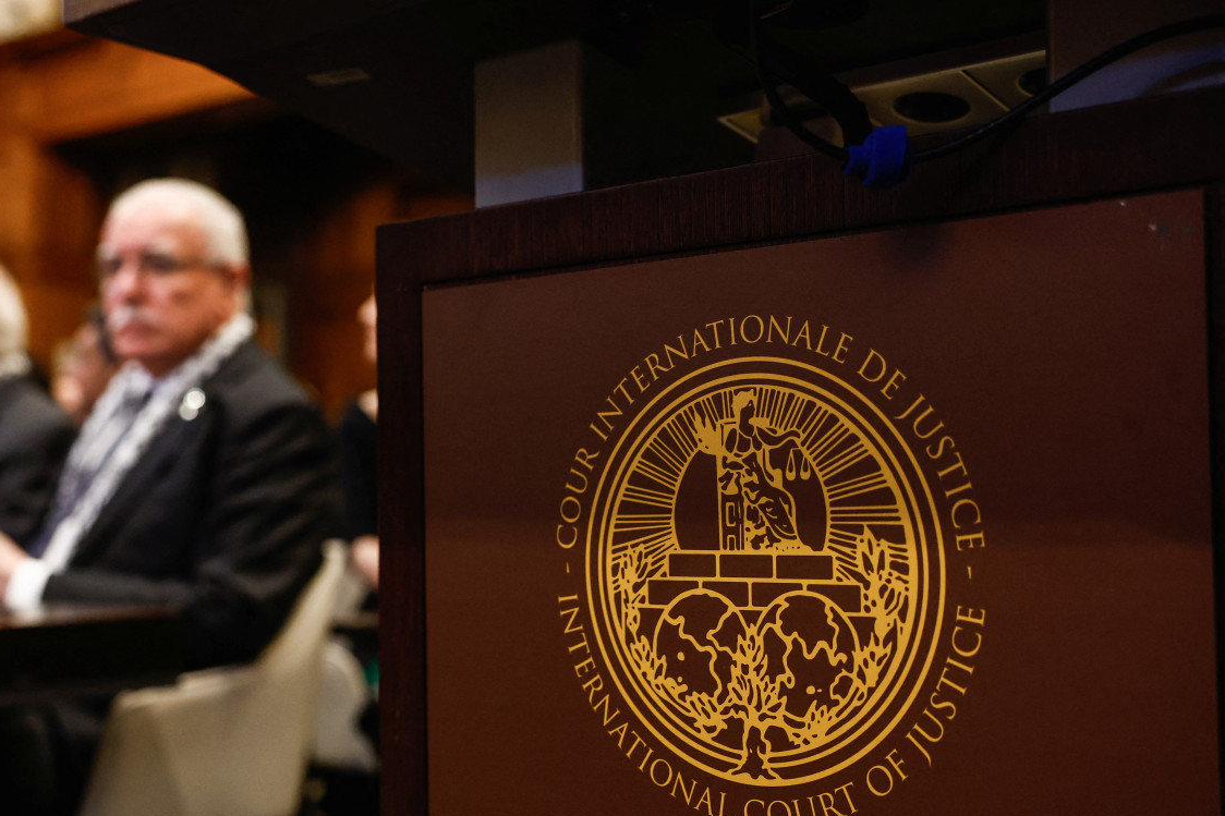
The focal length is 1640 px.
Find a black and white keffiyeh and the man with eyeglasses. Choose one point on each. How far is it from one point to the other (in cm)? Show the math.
Black and white keffiyeh: pixel (124, 437), depth: about 208.1 cm
Man with eyeglasses: pixel (168, 451), depth: about 196.2 cm
Offset across the image: about 8.3 cm
Depth offset = 208.1 - 196.2 = 11.9 cm
Distance = sqrt(offset across the image^2 + depth offset^2) = sqrt(8.3^2 + 11.9^2) = 14.5 cm
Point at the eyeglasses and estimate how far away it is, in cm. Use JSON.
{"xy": [149, 265], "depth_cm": 207.1}
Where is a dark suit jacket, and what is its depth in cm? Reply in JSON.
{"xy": [217, 513], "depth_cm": 190.9}
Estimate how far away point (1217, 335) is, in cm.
90.6
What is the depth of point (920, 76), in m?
1.030
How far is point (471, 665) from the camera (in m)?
1.012
